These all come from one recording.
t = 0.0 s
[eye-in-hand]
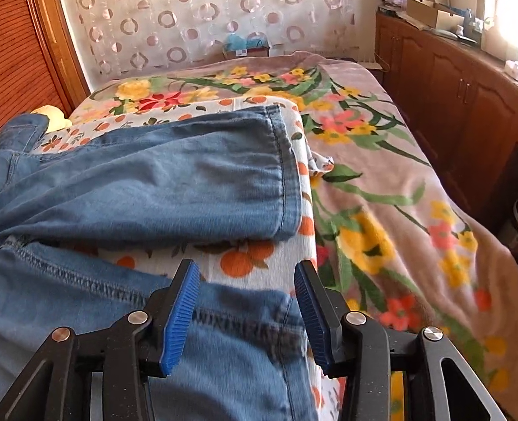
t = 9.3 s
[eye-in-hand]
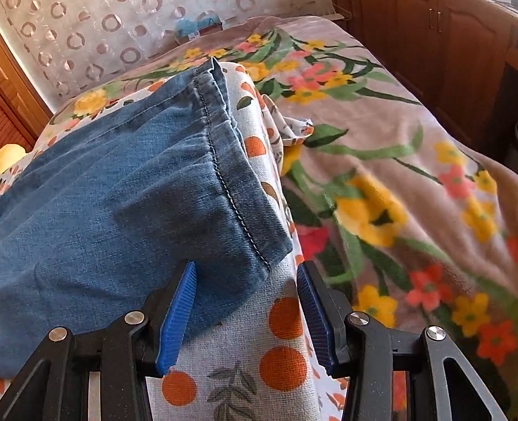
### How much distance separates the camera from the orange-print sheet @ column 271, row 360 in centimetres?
About 10.2 cm

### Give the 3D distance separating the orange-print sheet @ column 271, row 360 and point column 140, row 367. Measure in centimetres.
About 5.9 cm

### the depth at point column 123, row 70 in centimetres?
About 159.6 cm

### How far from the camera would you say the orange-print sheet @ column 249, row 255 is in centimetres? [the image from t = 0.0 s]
About 20.2 cm

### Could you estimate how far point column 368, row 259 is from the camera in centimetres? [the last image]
About 36.2 cm

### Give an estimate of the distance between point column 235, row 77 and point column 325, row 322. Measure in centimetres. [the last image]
About 21.7 cm

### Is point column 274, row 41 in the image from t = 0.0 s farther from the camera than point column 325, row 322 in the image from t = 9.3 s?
Yes

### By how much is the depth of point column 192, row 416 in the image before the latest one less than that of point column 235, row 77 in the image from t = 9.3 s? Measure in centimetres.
10.8 cm

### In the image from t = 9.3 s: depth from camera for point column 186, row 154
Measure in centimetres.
About 15.7 cm

